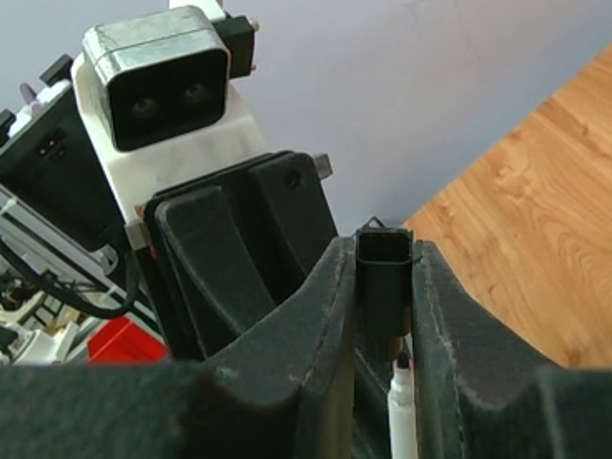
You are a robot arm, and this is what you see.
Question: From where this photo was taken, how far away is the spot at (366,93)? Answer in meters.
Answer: 0.774 meters

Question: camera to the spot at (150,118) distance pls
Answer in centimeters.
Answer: 22.2 centimeters

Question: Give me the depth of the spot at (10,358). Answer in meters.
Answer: 1.362 meters

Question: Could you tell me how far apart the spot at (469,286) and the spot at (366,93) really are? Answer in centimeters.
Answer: 28.8 centimeters

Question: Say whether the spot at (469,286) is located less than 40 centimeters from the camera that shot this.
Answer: nope

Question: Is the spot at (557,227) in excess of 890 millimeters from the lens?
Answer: nope

